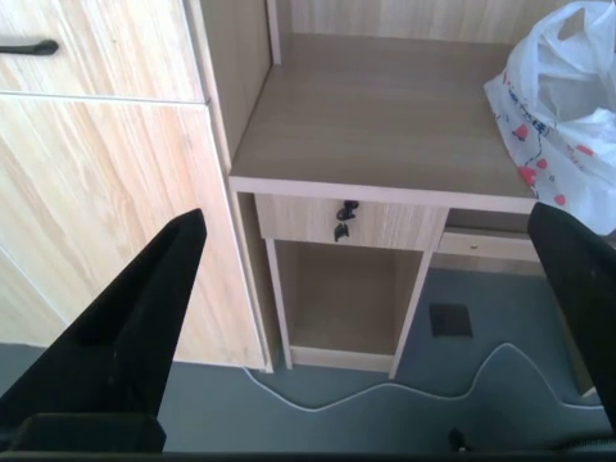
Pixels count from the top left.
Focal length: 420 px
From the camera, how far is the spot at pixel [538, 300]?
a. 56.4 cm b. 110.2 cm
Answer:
b
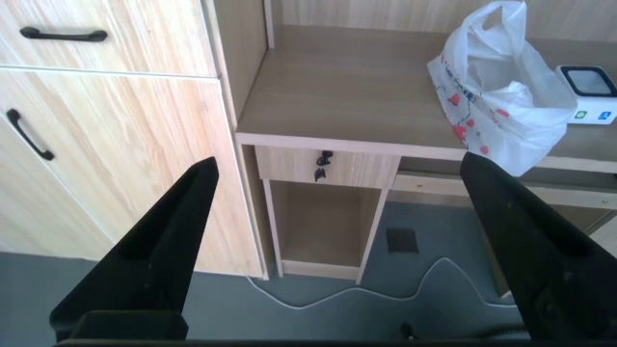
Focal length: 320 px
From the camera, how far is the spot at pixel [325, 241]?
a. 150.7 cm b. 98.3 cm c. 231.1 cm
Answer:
b
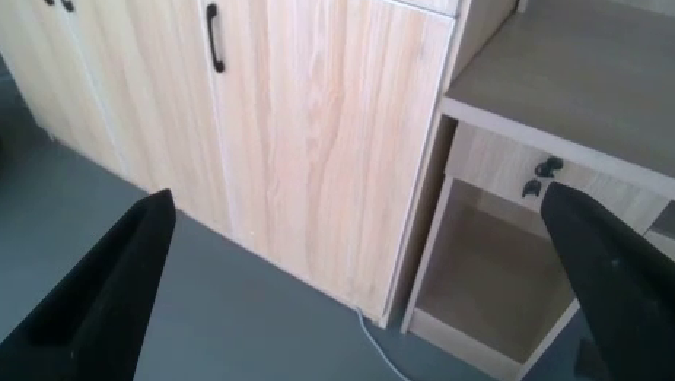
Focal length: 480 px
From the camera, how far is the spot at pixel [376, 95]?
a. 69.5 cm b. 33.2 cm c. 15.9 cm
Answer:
a
